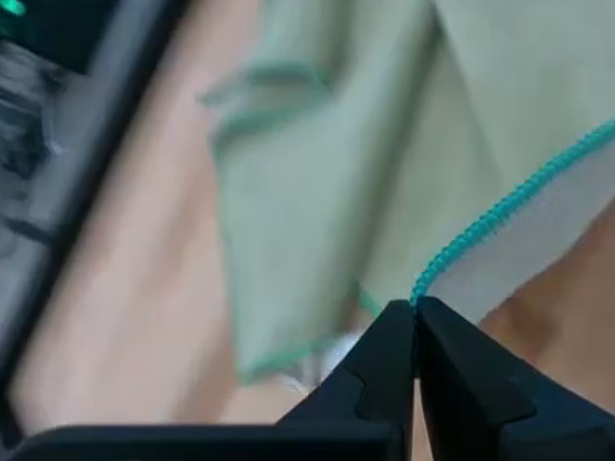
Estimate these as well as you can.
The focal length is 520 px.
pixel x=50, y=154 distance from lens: 265.3 cm.
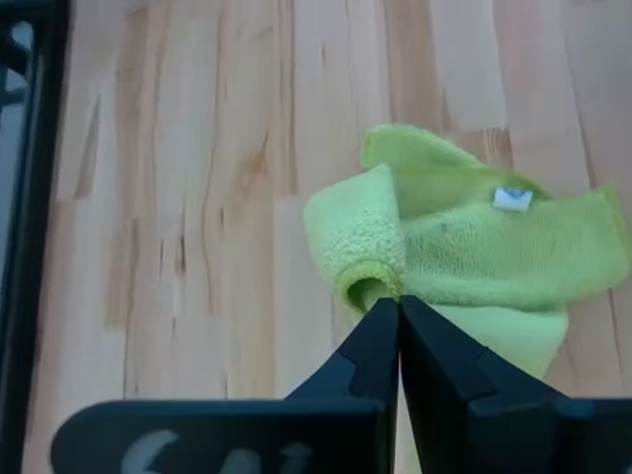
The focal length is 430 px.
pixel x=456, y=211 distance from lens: 24.0 cm.
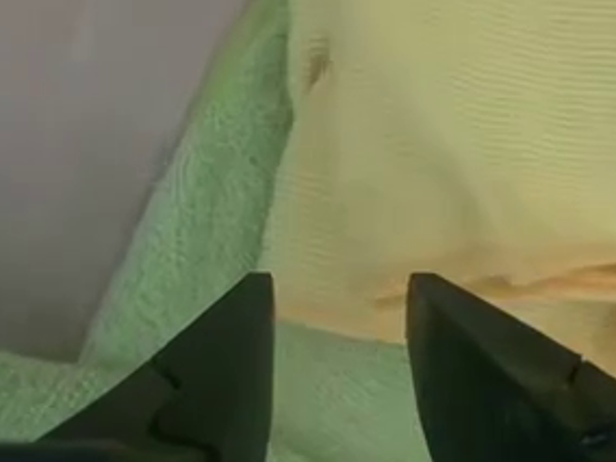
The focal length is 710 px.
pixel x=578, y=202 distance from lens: 17.3 cm.
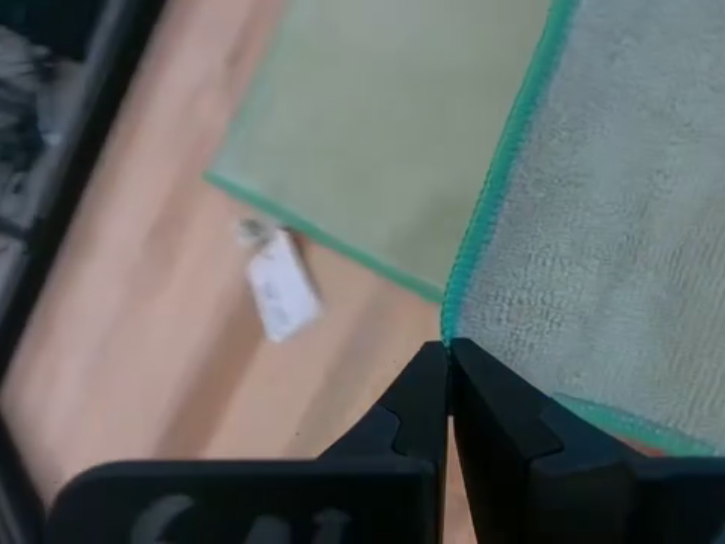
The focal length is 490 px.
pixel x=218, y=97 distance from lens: 31.1 cm.
